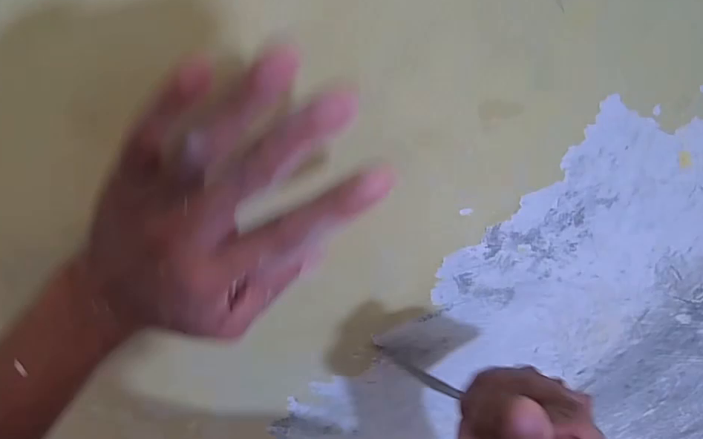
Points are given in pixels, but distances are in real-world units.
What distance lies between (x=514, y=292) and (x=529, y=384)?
0.271 ft

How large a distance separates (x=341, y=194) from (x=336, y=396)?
0.276m

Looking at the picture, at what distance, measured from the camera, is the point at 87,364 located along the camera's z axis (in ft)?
0.663

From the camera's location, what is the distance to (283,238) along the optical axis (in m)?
0.174

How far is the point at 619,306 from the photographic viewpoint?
0.929ft

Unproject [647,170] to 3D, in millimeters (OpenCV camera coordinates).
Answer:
(157, -33, 205)

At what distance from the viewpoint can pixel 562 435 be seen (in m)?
0.184

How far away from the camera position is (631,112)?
18.5 centimetres

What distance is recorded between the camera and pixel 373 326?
0.310 m

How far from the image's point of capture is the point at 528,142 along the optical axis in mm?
206

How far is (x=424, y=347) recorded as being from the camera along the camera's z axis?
1.075ft

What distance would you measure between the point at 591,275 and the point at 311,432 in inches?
13.40

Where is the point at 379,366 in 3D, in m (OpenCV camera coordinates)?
(0.023, 0.115, 0.346)

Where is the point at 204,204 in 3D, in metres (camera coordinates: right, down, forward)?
(-0.056, -0.007, 0.170)

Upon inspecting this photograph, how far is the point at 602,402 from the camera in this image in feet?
1.272
